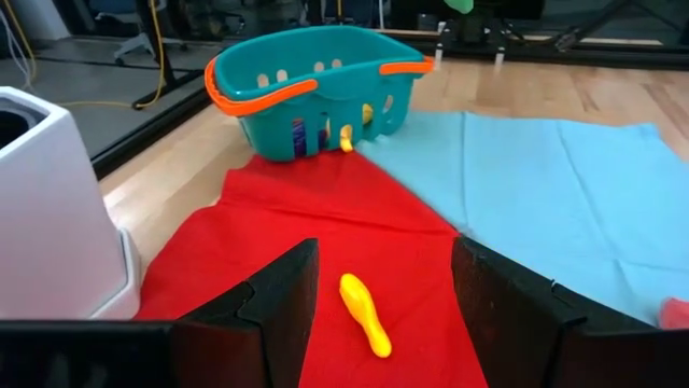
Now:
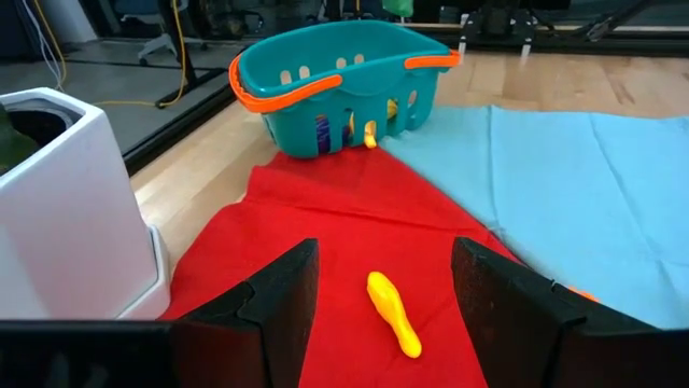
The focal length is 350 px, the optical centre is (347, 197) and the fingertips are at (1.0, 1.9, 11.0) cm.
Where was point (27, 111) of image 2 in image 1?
out of view
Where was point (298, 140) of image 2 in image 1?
[275, 143]
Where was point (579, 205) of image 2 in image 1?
[545, 208]
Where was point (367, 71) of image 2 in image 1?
[343, 76]
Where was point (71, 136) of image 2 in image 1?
[33, 137]
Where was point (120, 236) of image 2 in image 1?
[86, 239]
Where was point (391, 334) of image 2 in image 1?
[362, 335]
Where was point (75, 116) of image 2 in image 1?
[39, 117]
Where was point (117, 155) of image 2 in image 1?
[84, 157]
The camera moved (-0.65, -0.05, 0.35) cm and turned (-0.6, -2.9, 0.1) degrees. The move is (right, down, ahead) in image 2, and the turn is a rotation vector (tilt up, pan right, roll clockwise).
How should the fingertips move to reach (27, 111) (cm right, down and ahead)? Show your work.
Same point in image 1: out of view, so can't triangulate
Depth: about 20.7 cm
Right of the camera: about -19.2 cm
Down from the camera: about -5.2 cm
From the fingertips = (right, down, depth) - fingertips = (-19.2, -5.2, 20.7) - (1.0, 1.9, 11.0) = (-20.2, -7.1, 9.7) cm
Between the fingers? no
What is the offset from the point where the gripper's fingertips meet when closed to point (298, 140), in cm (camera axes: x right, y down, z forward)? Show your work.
Same point in image 1: (275, 143)
Lens distortion: small
With the camera's turn undone = (275, 143) rotated by (0.6, 2.9, -0.1) degrees = (293, 140)
Disparity in x = 293 - 298 = -5 px, too small to triangulate
Depth: about 35.6 cm
Right of the camera = (x - centre x) * depth / focal length = (298 - 347) * 35.6 / 350 = -5.0 cm
Down from the camera = (y - centre y) * depth / focal length = (140 - 197) * 35.6 / 350 = -5.8 cm
From the fingertips = (right, down, depth) - fingertips = (-5.0, -5.8, 35.6) - (1.0, 1.9, 11.0) = (-6.0, -7.7, 24.6) cm
Between the fingers? no
